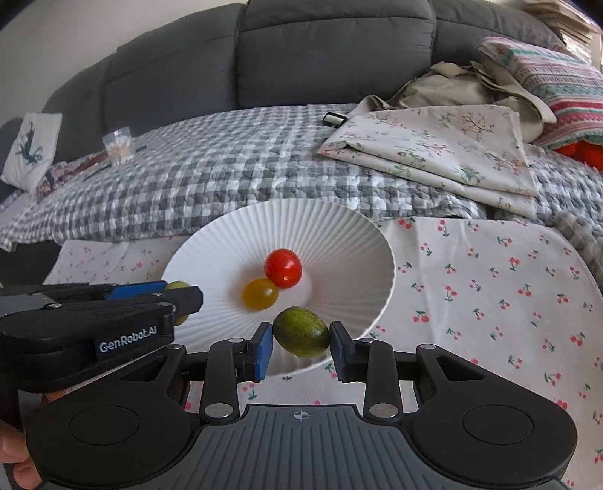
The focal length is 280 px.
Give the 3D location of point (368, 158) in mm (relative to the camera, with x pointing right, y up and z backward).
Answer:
(82, 127, -330)

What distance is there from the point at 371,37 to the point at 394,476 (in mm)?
832

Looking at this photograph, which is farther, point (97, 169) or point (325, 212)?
point (97, 169)

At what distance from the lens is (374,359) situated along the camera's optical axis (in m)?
0.083

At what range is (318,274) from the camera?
27.0 cm

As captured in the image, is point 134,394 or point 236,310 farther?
point 236,310

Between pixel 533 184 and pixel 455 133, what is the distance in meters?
0.161

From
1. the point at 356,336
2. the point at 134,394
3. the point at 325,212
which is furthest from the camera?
the point at 325,212

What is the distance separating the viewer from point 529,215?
0.853 ft

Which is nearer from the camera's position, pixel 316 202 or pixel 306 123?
pixel 316 202

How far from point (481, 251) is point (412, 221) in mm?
84

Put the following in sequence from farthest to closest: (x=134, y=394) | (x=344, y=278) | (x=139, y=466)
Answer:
(x=344, y=278) → (x=134, y=394) → (x=139, y=466)

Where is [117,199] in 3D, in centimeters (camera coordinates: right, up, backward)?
(-30.2, 9.9, -38.2)

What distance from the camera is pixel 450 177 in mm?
306

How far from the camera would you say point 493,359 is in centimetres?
17.9

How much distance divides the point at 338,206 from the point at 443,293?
140 millimetres

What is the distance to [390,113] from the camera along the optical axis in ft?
1.442

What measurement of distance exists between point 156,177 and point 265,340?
0.384 m

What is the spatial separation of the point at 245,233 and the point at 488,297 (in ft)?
0.856

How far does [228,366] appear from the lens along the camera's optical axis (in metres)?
0.078

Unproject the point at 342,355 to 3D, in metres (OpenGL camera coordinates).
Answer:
(0.015, -0.035, -0.101)

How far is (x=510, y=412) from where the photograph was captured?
0.150ft

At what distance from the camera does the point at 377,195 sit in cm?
31.4
